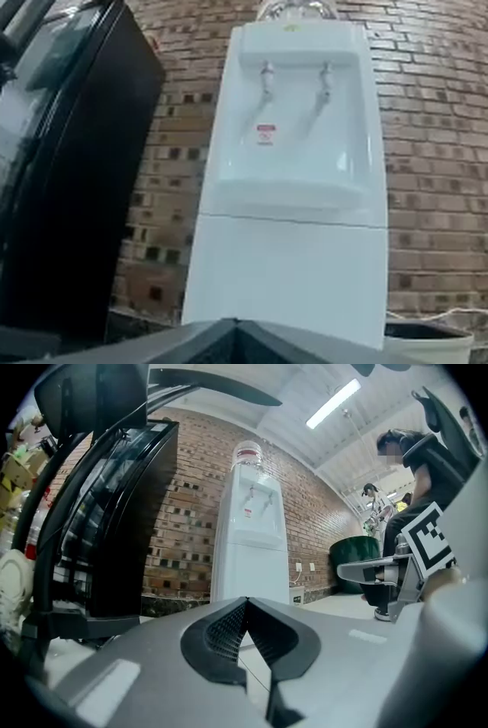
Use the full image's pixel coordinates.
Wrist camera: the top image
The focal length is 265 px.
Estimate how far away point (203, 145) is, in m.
0.90
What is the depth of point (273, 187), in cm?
38.6
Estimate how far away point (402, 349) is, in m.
0.34
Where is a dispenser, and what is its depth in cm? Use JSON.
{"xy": [293, 188], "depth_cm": 37.9}
